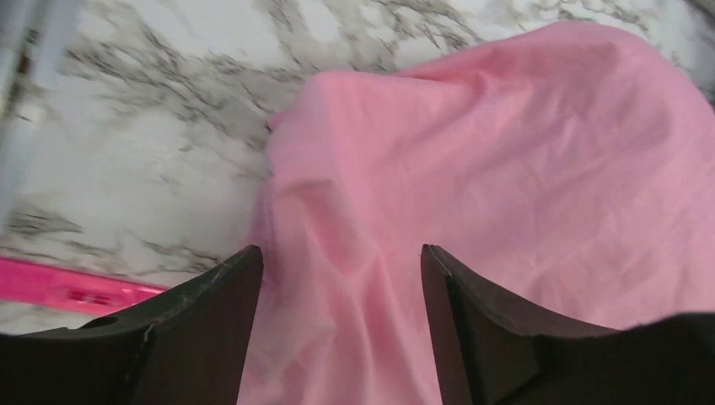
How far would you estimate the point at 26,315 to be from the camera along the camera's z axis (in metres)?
0.245

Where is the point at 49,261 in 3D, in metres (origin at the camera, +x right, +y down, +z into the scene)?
(-0.216, 0.038, 0.250)

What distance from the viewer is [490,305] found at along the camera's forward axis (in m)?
0.085

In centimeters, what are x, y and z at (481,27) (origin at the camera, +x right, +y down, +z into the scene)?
(12.7, -18.8, 38.1)

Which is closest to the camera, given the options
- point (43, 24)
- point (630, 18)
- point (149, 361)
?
point (149, 361)

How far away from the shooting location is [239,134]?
29.4cm

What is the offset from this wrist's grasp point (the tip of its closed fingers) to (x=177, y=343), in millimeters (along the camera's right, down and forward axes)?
(-32, 10, -72)

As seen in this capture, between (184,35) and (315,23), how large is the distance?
0.352 ft

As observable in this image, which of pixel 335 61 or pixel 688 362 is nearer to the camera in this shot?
pixel 688 362

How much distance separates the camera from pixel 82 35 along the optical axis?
0.835 ft

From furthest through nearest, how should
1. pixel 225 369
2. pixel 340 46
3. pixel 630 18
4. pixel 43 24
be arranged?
pixel 630 18 > pixel 340 46 > pixel 43 24 > pixel 225 369

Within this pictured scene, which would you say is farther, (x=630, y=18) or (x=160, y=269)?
(x=630, y=18)

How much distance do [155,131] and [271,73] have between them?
10.1cm

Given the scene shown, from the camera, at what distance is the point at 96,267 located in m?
0.260

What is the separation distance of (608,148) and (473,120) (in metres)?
0.087

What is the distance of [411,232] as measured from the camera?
254 mm

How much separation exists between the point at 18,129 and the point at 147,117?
7.8 centimetres

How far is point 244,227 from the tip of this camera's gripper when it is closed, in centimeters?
17.1

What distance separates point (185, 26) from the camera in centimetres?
27.8

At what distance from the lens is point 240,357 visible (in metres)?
0.118

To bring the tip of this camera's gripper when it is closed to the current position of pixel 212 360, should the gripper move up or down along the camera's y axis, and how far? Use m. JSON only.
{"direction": "down", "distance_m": 0.022}

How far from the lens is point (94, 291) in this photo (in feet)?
0.822

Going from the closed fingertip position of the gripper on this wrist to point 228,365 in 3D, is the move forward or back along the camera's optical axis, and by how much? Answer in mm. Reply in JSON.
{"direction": "back", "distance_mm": 42}

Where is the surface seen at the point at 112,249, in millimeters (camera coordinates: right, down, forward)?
(-181, 31, 263)

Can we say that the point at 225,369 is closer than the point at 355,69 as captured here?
Yes

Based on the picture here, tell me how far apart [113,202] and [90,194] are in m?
0.015

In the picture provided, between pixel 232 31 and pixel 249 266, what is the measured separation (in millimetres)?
238
